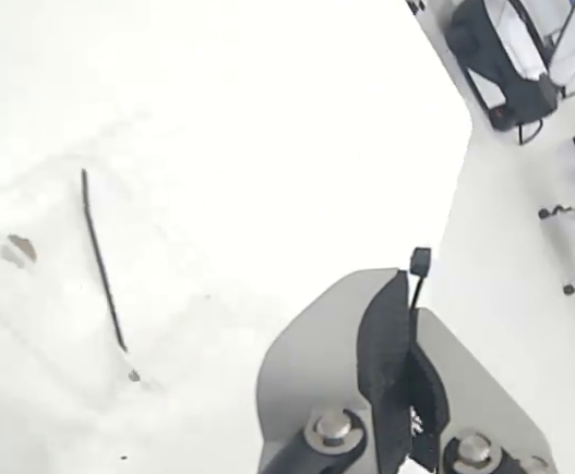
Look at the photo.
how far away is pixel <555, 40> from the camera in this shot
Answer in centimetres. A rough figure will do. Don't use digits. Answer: Two hundred sixty-seven centimetres
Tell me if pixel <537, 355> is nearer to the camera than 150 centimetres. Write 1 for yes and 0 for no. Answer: 0
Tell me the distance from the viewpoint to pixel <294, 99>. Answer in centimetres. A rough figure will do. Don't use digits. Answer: Forty-three centimetres
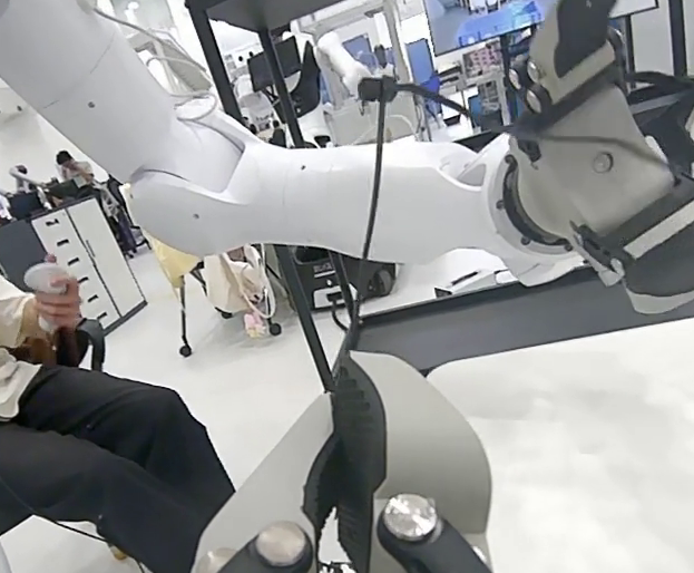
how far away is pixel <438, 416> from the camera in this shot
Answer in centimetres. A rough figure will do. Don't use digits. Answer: Nine centimetres
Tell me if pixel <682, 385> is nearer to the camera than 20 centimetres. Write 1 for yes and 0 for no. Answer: 0
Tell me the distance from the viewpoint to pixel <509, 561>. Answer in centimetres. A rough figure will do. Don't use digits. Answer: Thirty-one centimetres
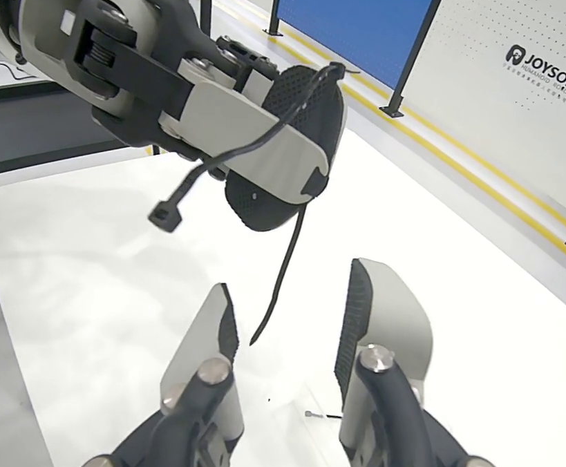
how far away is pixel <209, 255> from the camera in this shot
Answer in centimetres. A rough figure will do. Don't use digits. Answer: Thirty-seven centimetres
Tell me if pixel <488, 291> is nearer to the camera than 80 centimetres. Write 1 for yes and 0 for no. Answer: 1
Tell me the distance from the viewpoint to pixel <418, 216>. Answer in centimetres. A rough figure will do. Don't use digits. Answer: Fifty-one centimetres
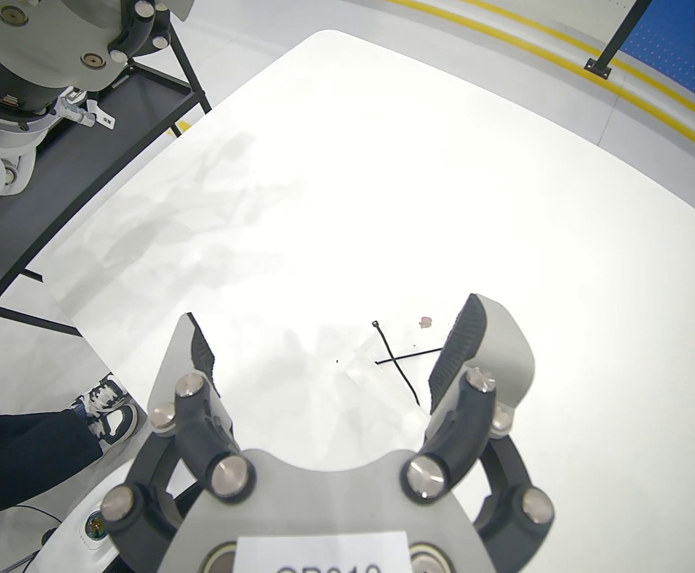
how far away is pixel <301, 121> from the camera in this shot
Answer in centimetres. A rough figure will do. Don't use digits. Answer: Thirty-eight centimetres
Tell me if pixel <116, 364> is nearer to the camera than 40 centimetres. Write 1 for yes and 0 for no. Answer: 1
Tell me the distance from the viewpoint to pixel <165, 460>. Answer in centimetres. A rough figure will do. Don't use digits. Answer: Seven centimetres
